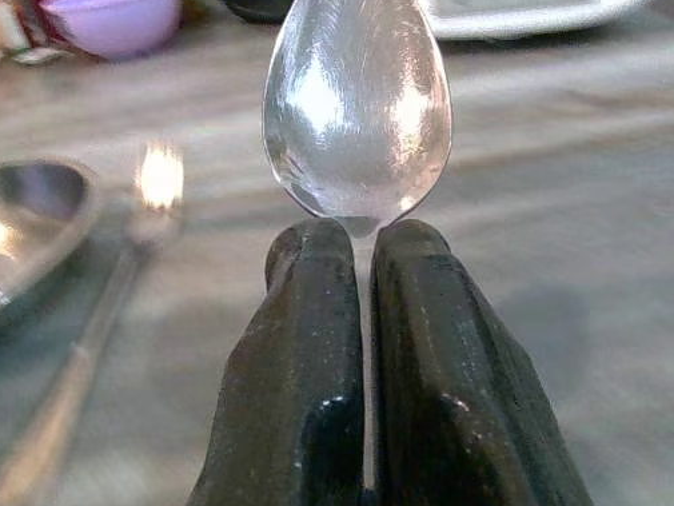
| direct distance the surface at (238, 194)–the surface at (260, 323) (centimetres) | 21 |
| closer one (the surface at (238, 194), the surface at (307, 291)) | surface at (307, 291) |
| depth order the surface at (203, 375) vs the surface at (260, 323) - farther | surface at (203, 375) |
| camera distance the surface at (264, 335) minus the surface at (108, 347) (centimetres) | -13 |
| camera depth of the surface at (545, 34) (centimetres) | 42 |
